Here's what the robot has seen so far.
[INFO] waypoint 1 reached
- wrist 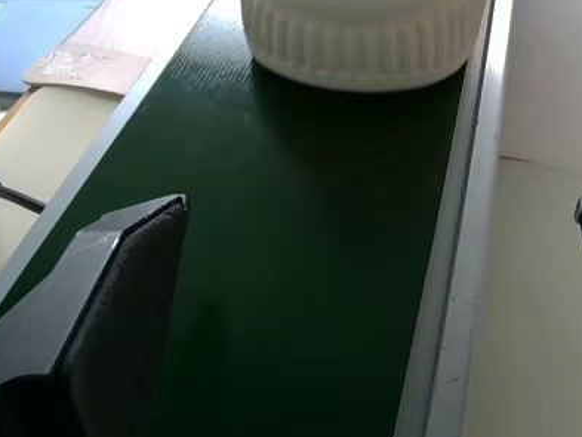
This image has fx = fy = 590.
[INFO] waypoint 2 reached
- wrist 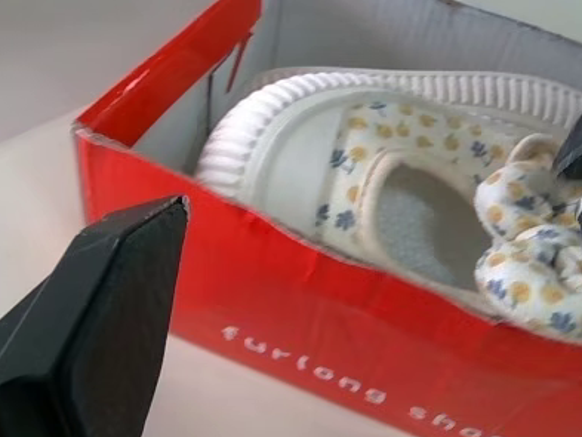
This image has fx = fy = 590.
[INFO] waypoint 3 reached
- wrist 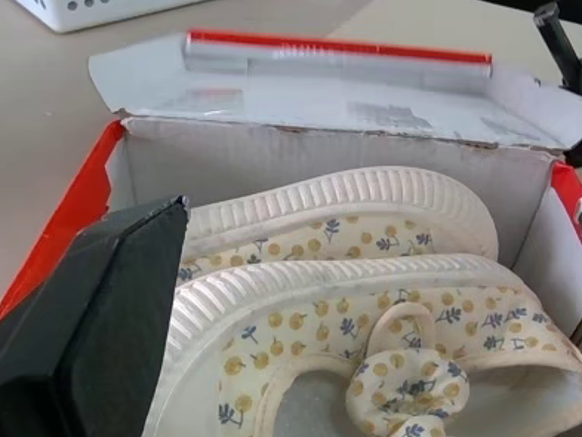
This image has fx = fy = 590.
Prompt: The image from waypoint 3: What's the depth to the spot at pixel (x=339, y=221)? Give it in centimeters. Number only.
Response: 22

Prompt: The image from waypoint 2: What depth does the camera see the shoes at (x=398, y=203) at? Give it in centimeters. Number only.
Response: 17

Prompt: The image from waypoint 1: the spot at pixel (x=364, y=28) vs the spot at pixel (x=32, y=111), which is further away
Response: spot at pixel (x=32, y=111)

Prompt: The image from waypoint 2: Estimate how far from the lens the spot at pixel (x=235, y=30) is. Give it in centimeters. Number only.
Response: 22

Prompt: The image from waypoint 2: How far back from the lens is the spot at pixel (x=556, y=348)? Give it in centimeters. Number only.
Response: 13

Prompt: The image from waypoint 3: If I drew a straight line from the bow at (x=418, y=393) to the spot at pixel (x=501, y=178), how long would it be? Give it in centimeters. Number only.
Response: 11

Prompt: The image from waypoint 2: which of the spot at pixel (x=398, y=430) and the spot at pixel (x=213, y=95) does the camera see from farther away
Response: spot at pixel (x=213, y=95)

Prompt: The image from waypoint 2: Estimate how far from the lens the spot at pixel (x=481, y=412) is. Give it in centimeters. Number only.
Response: 16

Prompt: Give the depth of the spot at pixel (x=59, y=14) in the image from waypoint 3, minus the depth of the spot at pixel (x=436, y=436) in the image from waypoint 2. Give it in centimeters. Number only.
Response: 29

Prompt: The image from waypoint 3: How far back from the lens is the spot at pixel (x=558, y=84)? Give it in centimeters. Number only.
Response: 45

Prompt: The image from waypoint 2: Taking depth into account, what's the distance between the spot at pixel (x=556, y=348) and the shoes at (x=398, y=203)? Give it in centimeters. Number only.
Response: 6

